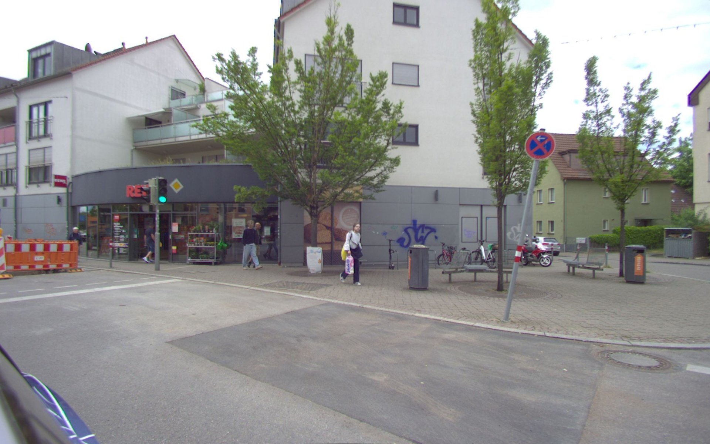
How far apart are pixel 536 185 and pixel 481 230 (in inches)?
410

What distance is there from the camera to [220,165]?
2061 cm

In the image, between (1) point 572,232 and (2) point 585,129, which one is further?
(1) point 572,232

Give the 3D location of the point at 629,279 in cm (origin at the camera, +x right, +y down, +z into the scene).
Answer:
(778, 158, 1025)

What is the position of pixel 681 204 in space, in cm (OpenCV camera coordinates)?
(3438, -168, 3823)

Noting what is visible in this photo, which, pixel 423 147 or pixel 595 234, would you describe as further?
pixel 595 234

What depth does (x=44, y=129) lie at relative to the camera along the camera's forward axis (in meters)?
22.9

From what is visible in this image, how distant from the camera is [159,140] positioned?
79.2 feet

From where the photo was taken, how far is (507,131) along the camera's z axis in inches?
307

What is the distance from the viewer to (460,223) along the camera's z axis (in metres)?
18.1

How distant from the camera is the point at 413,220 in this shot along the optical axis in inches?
684

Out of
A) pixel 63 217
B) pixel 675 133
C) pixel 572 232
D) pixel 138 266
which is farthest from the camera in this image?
pixel 572 232

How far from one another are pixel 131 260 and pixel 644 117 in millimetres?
21461

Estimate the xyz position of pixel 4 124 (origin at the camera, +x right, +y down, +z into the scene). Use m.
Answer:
(-25.10, -6.82, 26.83)

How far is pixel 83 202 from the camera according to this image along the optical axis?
2001 centimetres

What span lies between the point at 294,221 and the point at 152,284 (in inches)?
270

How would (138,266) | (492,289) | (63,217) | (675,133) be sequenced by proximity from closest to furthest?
1. (492,289)
2. (675,133)
3. (138,266)
4. (63,217)

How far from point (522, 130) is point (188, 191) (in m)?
14.5

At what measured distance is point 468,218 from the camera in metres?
18.2

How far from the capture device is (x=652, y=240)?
30027 mm

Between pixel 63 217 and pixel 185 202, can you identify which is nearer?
pixel 185 202

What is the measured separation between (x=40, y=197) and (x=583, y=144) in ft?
95.3

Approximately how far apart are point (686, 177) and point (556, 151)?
4962cm
